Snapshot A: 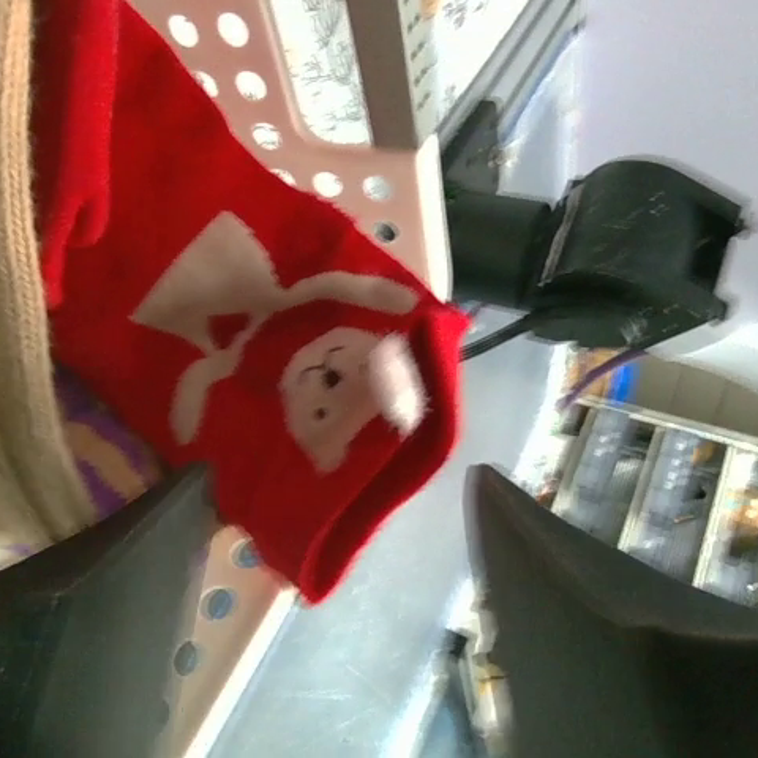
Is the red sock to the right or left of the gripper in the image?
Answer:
left
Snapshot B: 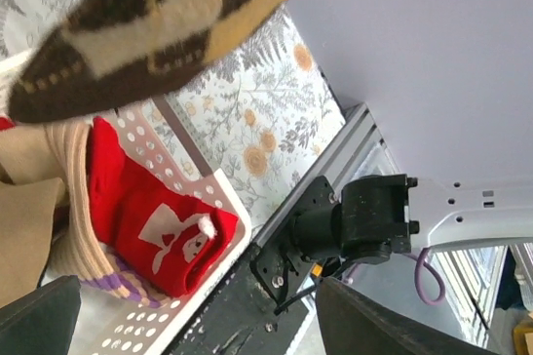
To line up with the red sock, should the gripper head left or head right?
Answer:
left
